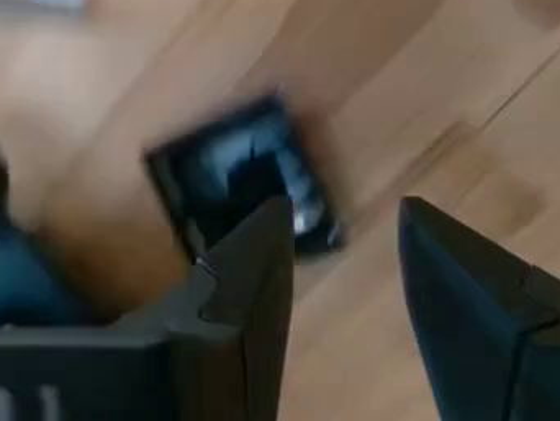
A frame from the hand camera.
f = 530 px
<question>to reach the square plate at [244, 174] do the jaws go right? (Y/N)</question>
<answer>N</answer>
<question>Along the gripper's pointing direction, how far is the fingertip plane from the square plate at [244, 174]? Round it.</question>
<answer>0.08 m</answer>
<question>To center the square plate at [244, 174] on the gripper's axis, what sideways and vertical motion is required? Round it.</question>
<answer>left 0.03 m and down 0.03 m</answer>
